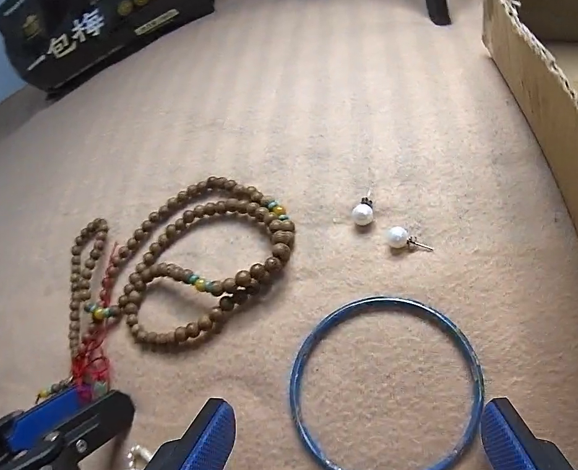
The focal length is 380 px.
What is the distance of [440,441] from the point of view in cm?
10.8

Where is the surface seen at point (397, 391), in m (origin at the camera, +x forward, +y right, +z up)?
(0.122, 0.038, -0.055)

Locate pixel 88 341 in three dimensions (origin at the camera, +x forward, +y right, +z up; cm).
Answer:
(17.8, -10.9, -5.1)

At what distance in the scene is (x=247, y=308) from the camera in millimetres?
159

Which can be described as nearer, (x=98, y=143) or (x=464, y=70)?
(x=464, y=70)

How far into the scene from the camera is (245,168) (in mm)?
199

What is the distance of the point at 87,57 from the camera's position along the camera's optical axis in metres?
0.347

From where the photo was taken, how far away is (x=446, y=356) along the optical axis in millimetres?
121

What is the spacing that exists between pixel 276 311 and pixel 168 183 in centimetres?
11.1

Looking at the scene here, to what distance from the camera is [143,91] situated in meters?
0.291

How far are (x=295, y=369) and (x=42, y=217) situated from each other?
0.255m

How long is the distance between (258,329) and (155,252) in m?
0.077

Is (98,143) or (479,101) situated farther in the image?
(98,143)

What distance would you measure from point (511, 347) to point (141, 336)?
16.0 cm

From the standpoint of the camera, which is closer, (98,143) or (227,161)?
(227,161)

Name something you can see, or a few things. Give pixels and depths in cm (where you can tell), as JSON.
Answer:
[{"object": "blue bangle", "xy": [387, 392]}, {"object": "worktop", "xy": [379, 94], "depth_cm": 19.5}]

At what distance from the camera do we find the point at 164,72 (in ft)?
0.971

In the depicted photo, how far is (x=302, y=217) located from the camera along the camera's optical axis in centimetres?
17.1
